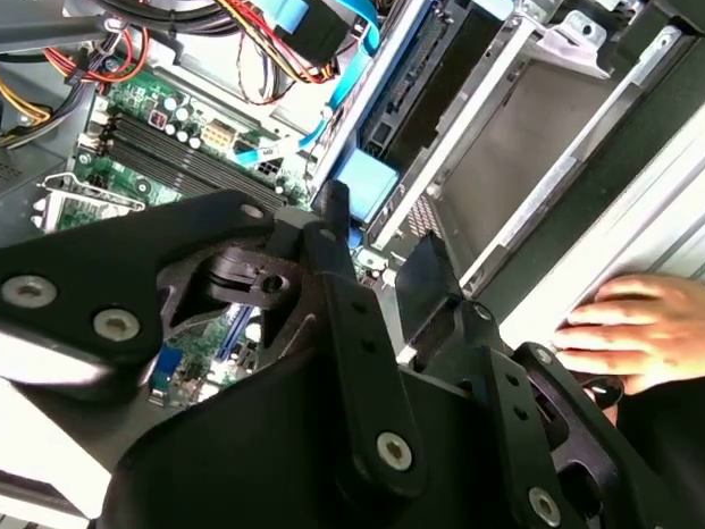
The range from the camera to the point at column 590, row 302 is 412 mm.
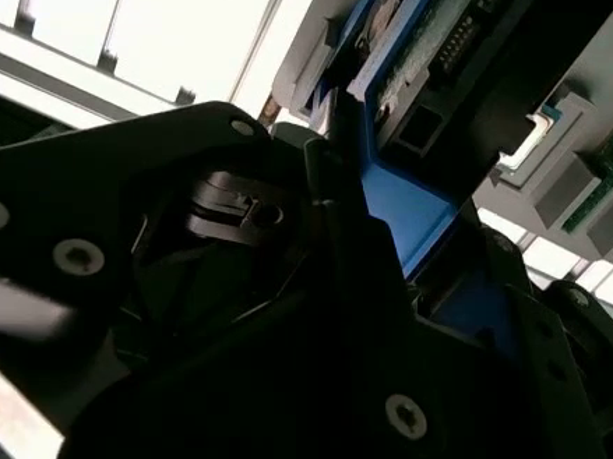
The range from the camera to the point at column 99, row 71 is 265 mm.
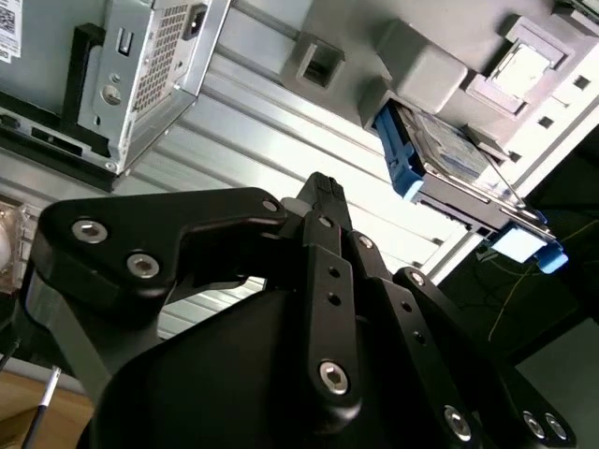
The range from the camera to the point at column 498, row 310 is 1564 mm.
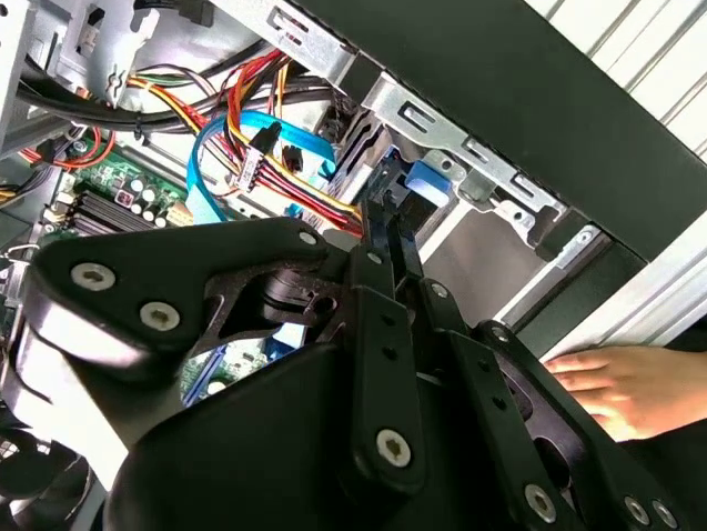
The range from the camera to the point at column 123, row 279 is 72 mm.
